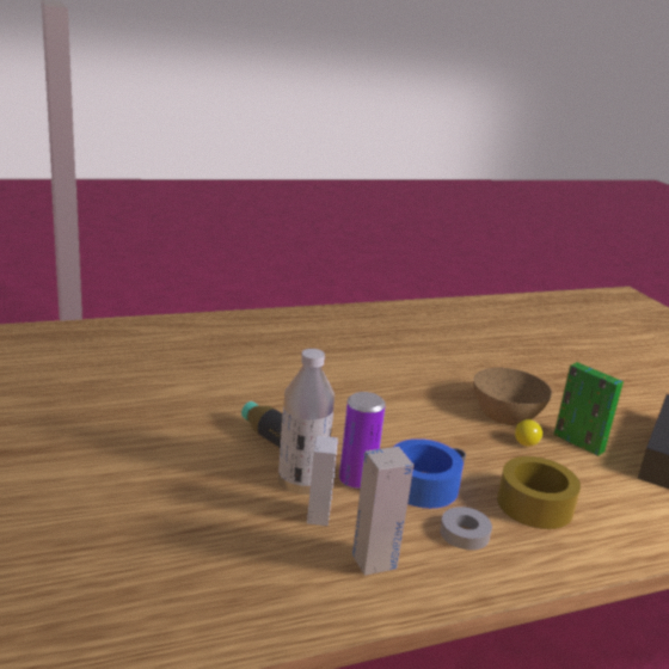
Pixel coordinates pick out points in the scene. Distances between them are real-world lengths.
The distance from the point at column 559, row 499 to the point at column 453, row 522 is 150 millimeters.
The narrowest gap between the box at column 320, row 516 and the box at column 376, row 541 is 61 millimeters.
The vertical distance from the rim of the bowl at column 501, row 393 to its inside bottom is 53 millimeters.
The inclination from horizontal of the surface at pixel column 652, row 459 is 90 degrees.
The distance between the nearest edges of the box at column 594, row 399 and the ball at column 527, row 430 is 45 millimeters.
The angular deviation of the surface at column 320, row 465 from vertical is 0 degrees.
